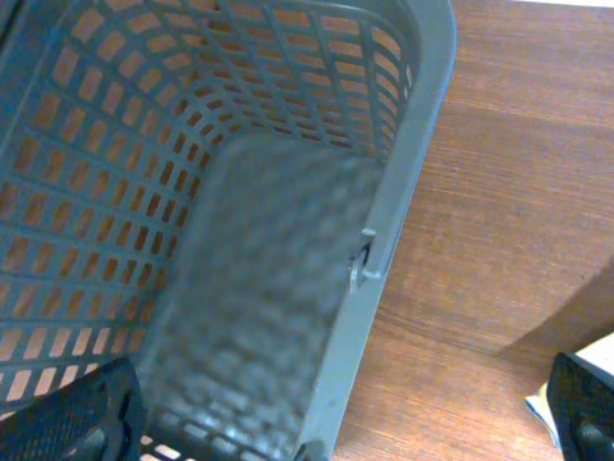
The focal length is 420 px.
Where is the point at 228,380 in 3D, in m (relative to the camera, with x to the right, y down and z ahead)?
(-0.085, 0.164, 0.463)

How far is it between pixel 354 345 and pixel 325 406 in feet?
0.10

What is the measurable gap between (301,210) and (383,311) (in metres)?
0.15

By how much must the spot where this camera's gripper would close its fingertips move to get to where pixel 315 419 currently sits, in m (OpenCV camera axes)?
(-0.004, 0.052, 0.094)

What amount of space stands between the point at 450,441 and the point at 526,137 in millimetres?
338

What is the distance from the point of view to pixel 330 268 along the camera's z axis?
17.91 inches

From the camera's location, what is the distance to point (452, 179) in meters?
0.46

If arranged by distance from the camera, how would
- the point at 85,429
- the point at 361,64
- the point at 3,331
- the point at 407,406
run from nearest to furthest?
the point at 85,429
the point at 361,64
the point at 3,331
the point at 407,406

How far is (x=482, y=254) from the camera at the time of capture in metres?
0.44

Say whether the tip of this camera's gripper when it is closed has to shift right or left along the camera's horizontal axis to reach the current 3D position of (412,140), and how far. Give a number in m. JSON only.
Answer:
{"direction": "right", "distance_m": 0.043}

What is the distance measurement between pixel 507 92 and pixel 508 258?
7.69 inches

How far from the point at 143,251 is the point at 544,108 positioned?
0.47 meters

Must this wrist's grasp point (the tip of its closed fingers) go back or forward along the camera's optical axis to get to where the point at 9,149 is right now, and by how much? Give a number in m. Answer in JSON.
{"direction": "forward", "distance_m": 0.212}

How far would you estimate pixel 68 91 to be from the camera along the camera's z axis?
13.17 inches

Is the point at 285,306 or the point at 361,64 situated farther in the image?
the point at 285,306

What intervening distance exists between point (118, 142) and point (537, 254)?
0.43m

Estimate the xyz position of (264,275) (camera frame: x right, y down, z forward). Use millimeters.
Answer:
(-47, 51, 476)

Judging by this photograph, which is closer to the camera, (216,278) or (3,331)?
(3,331)

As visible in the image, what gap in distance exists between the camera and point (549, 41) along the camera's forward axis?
463mm

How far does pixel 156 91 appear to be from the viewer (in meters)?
0.41

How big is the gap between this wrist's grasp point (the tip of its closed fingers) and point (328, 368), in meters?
0.10

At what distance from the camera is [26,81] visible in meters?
0.31

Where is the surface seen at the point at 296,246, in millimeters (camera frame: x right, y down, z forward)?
(-11, 18, 472)

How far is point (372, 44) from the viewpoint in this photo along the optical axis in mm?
275

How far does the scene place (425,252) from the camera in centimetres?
45.5

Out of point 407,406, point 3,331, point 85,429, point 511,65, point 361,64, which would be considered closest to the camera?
point 85,429

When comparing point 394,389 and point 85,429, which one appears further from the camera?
point 394,389
